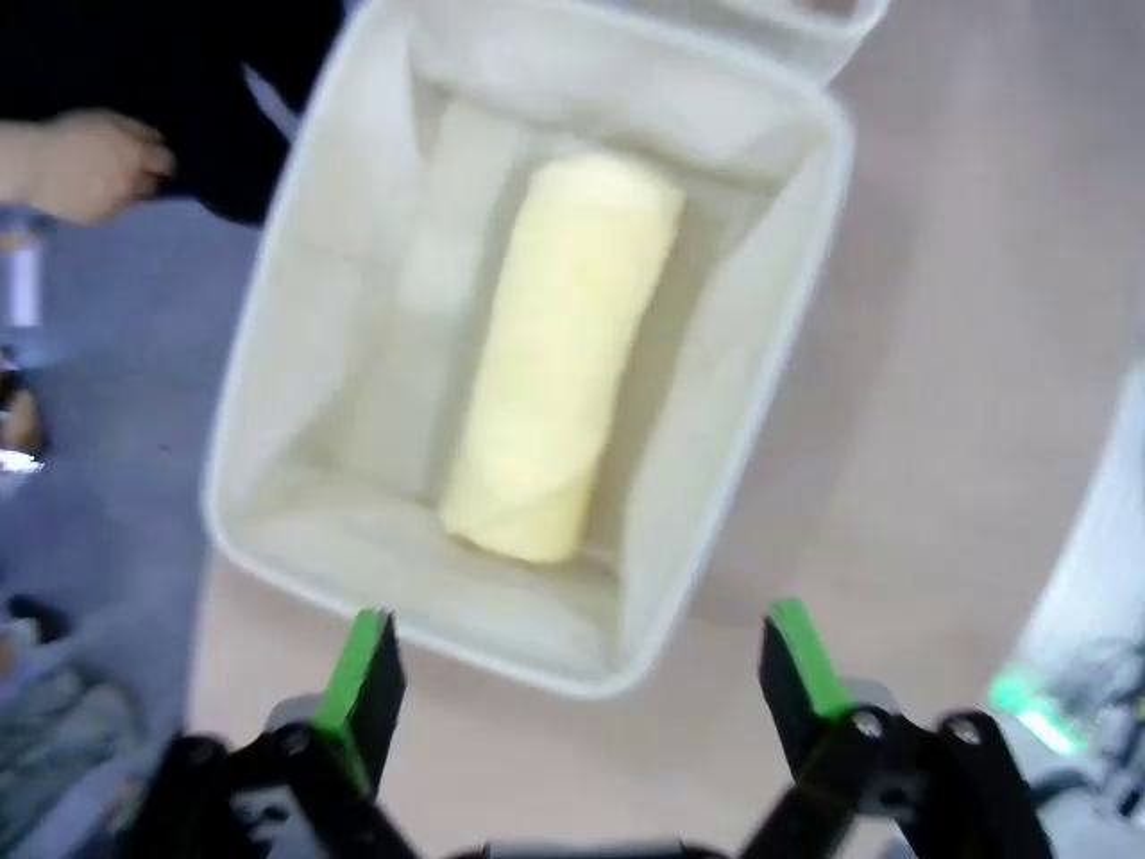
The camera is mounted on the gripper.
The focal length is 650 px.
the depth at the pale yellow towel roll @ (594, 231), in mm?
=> 304 millimeters.
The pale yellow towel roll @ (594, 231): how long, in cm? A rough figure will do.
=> 22 centimeters.
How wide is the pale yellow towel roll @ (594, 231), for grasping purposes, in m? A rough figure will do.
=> 0.07 meters.
